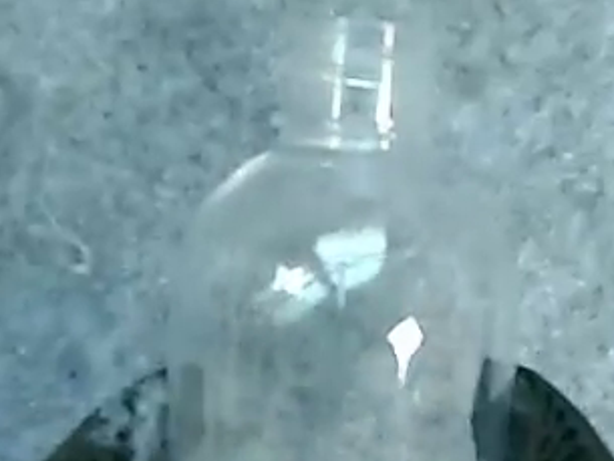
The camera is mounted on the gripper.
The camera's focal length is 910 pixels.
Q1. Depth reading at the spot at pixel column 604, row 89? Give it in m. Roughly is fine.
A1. From where the picture was taken, the spot at pixel column 604, row 89 is about 0.15 meters away.

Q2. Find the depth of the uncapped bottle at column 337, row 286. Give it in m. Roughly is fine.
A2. The camera sees the uncapped bottle at column 337, row 286 at a depth of 0.13 meters.

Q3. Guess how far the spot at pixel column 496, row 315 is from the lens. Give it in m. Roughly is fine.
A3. Along the camera's viewing axis, the spot at pixel column 496, row 315 is 0.15 meters out.

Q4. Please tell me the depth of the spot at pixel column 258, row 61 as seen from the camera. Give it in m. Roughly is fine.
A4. From the viewpoint of this photo, the spot at pixel column 258, row 61 is 0.15 meters away.

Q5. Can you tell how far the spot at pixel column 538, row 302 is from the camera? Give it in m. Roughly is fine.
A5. Relative to the camera, the spot at pixel column 538, row 302 sits at a depth of 0.15 meters.

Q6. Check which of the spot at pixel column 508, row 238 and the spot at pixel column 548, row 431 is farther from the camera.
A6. Ranking the spot at pixel column 508, row 238 and the spot at pixel column 548, row 431 by depth, the farther comes out as the spot at pixel column 508, row 238.

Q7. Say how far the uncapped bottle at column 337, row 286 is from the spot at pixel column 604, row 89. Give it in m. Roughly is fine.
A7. The estimated distance from the spot at pixel column 604, row 89 to the uncapped bottle at column 337, row 286 is 0.06 meters.

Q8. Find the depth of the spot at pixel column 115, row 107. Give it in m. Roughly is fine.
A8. From where the picture was taken, the spot at pixel column 115, row 107 is about 0.14 meters away.

